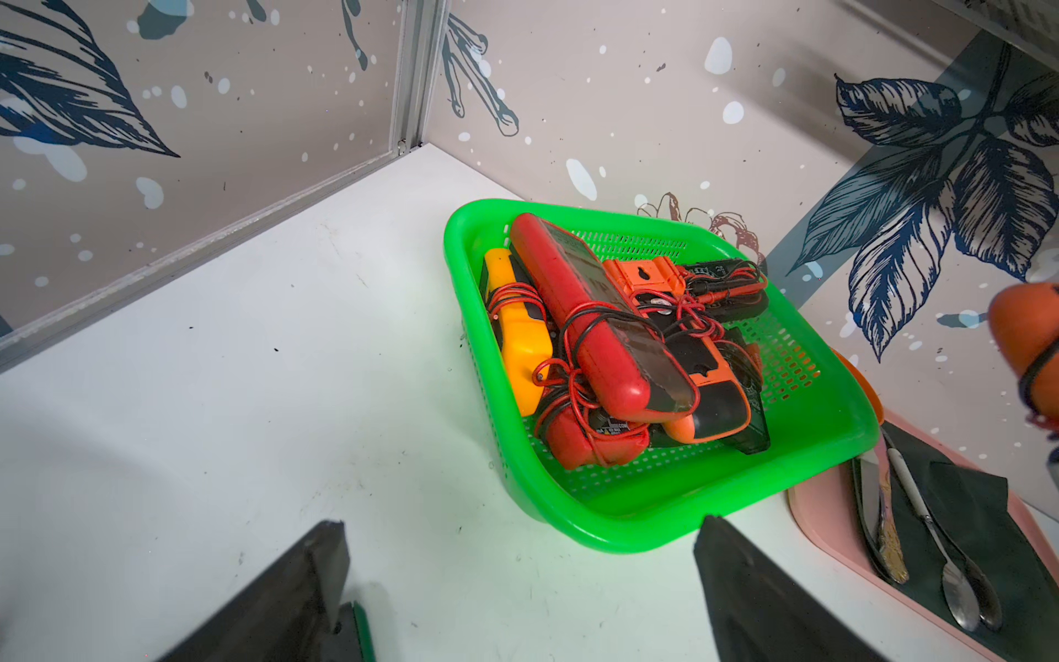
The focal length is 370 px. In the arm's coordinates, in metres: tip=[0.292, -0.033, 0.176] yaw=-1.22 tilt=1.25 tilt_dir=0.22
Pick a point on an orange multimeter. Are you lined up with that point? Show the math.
Orange multimeter: pixel (524, 338)
Spot straight below the gripper: (413, 622)
Error right in the image ≈ 0.029 m
Error up in the image ≈ 0.129 m
Image right, in the arm's axes = (cos(yaw), sin(yaw)) = (cos(-1.22), sin(-1.22)) = (0.344, -0.939)
Image up, in the arm's axes = (-sin(yaw), cos(yaw)) = (0.939, 0.344)
Move = error right * image right + error up * image up = 0.029 * (0.344, -0.939) + 0.129 * (0.939, 0.344) = (0.131, 0.017) m
Target = tip + move = (0.292, -0.033) + (0.131, 0.017) = (0.423, -0.016) m
Distance to move = sqrt(0.131^2 + 0.017^2) = 0.132 m
Lined up (within 0.02 m)? 0.132 >= 0.02, so no
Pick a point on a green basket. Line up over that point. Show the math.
Green basket: pixel (811, 396)
Spot straight below the gripper: (413, 622)
Error right in the image ≈ 0.349 m
Error up in the image ≈ 0.178 m
Image right, in the arm's axes = (cos(yaw), sin(yaw)) = (cos(-1.22), sin(-1.22)) = (0.344, -0.939)
Image up, in the arm's axes = (-sin(yaw), cos(yaw)) = (0.939, 0.344)
Move = error right * image right + error up * image up = 0.349 * (0.344, -0.939) + 0.178 * (0.939, 0.344) = (0.287, -0.266) m
Target = tip + move = (0.292, -0.033) + (0.287, -0.266) = (0.579, -0.299) m
Distance to move = sqrt(0.287^2 + (-0.266)^2) = 0.391 m
Lined up before the move (within 0.02 m)? 0.391 >= 0.02, so no
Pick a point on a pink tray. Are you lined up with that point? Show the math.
Pink tray: pixel (822, 500)
Spot straight below the gripper: (413, 622)
Error right in the image ≈ 0.390 m
Error up in the image ≈ 0.109 m
Image right, in the arm's axes = (cos(yaw), sin(yaw)) = (cos(-1.22), sin(-1.22)) = (0.344, -0.939)
Image up, in the arm's axes = (-sin(yaw), cos(yaw)) = (0.939, 0.344)
Move = error right * image right + error up * image up = 0.390 * (0.344, -0.939) + 0.109 * (0.939, 0.344) = (0.237, -0.329) m
Target = tip + move = (0.292, -0.033) + (0.237, -0.329) = (0.529, -0.362) m
Distance to move = sqrt(0.237^2 + (-0.329)^2) = 0.405 m
Lined up (within 0.02 m)? 0.405 >= 0.02, so no
